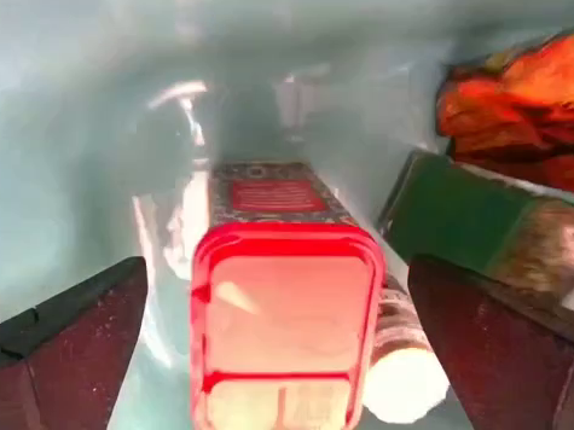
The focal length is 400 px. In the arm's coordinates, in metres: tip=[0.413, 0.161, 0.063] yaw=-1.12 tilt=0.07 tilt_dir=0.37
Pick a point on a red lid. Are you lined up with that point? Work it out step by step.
Red lid: pixel (282, 315)
Going straight down, the gripper lands at: (288, 277)
Gap right in the image ≈ -0.004 m
Gap up in the image ≈ -0.003 m
Image right, in the arm's axes = (cos(yaw), sin(yaw)) = (cos(-1.12), sin(-1.12)) = (0.436, -0.900)
Image up, in the arm's axes = (-sin(yaw), cos(yaw)) = (0.900, 0.436)
Move = gap right × image right + gap up × image up = -0.004 × (0.436, -0.900) + (-0.003) × (0.900, 0.436) = (-0.004, 0.002) m
New position = tip + move = (0.413, 0.161) + (-0.004, 0.002) = (0.409, 0.163) m
Distance to move = √((-0.004)² + 0.002²) = 0.004 m
Lined up (within 0.02 m)? 0.004 < 0.02, so yes
